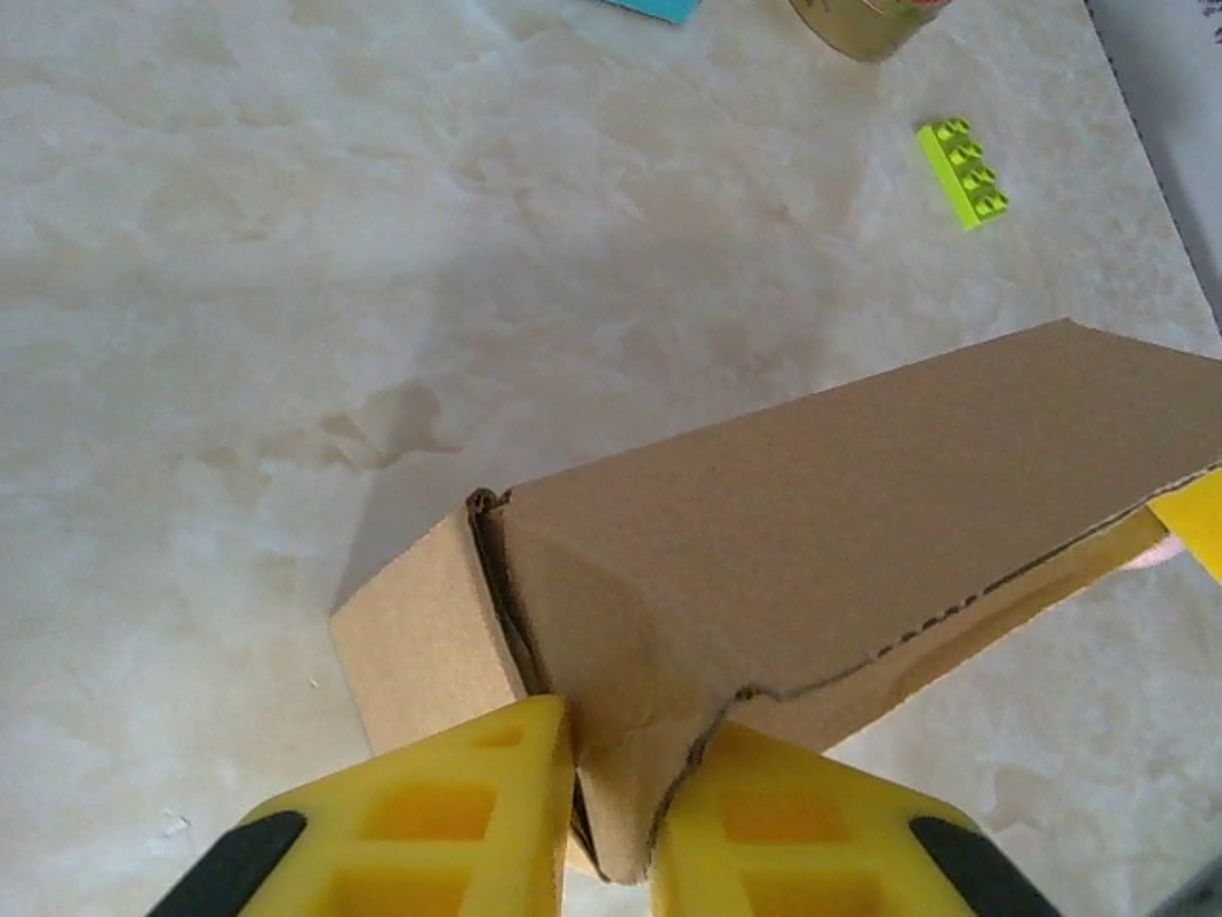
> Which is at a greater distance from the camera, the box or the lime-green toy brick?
The lime-green toy brick.
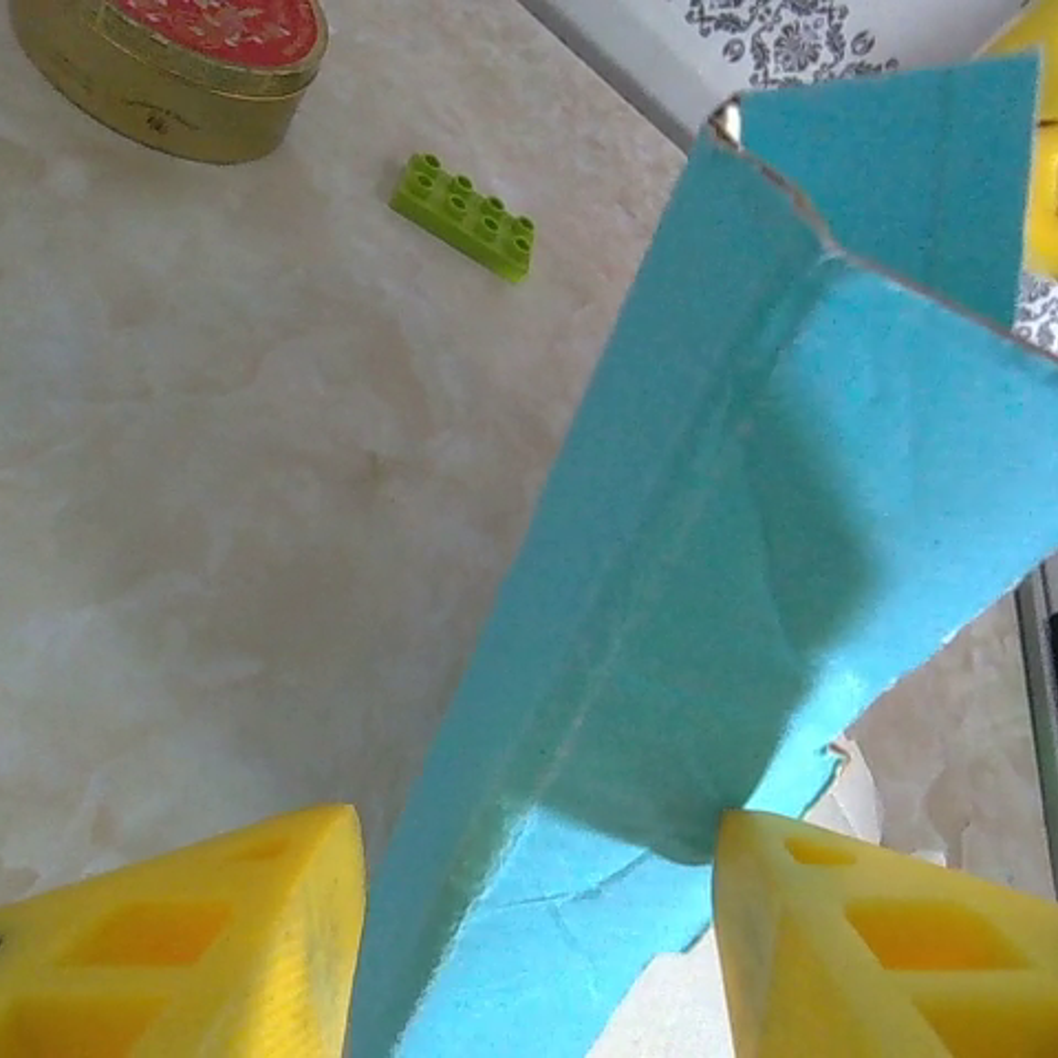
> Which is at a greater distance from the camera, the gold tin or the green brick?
The green brick.
